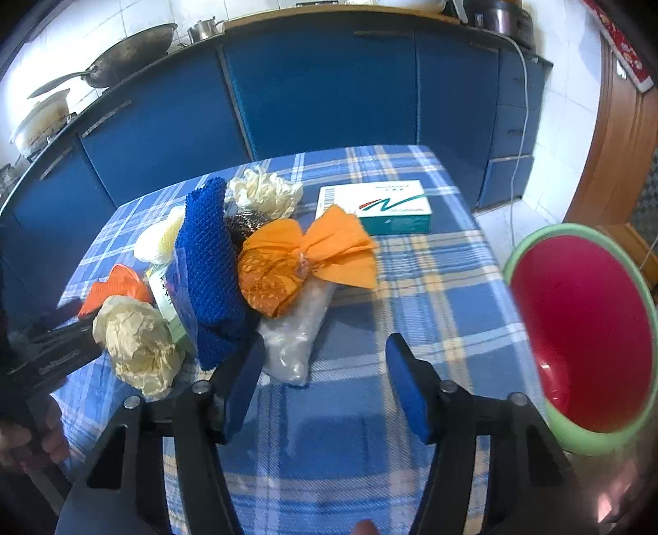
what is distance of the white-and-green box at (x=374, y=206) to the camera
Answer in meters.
Its depth is about 0.188 m.

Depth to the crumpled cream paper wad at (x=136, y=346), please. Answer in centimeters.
The camera is 10.2 cm from the crumpled cream paper wad at (x=136, y=346).

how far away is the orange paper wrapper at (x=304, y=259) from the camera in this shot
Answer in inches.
It's about 4.7 in away.

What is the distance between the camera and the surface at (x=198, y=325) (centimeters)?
I'd estimate 10.8 cm.

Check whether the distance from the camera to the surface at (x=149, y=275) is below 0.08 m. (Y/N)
N.

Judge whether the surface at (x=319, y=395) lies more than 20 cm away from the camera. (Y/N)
N.

